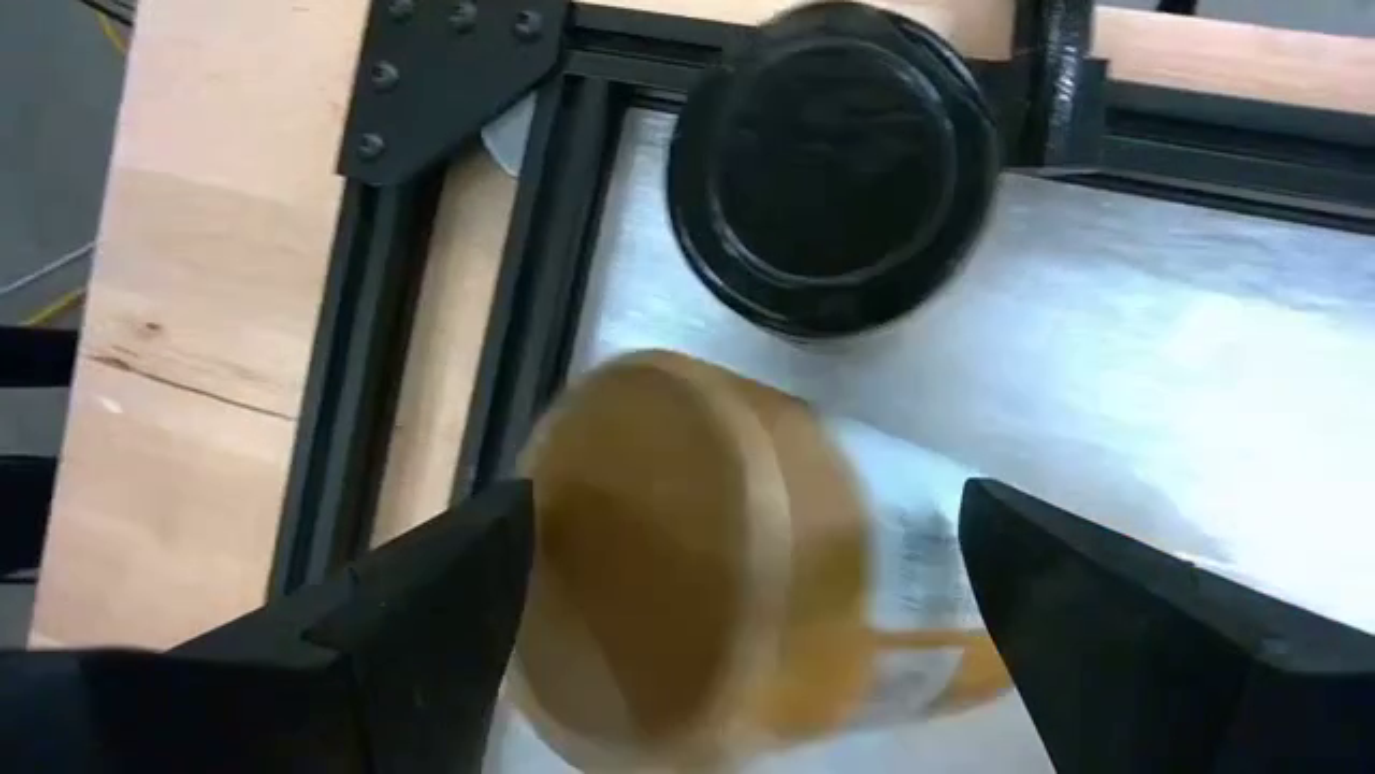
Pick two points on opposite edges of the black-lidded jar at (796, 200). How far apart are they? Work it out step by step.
Physical size: about 4.4 cm
Endpoints: (701, 280), (962, 62)
Size in the image = sqrt((962 - 701)^2 + (280 - 62)^2) = 340 px
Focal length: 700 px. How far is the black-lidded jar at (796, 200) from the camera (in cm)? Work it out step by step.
Depth = focal length * physical size / size in the image = 700 * 4.4 / 340 = 9.1 cm
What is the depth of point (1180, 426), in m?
0.181
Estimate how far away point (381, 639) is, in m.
0.061
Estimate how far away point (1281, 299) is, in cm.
17.6
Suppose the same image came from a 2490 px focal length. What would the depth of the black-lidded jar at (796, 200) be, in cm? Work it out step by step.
Depth = focal length * physical size / size in the image = 2490 * 4.4 / 340 = 32.2 cm
